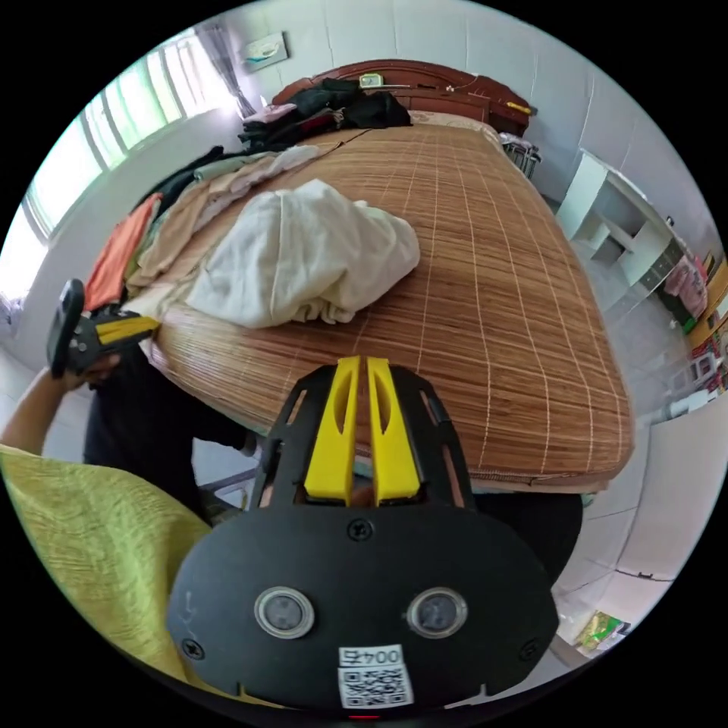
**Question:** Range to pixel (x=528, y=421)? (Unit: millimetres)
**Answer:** 153 mm.

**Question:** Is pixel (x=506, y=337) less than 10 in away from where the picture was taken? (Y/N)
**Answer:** Y.

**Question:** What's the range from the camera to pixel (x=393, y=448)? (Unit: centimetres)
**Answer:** 7.2 cm.

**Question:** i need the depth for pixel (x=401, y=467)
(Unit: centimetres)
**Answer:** 6.6 cm.

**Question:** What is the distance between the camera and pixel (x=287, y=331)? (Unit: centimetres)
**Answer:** 21.3 cm.

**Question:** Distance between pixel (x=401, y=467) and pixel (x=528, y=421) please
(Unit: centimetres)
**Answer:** 16.0 cm.

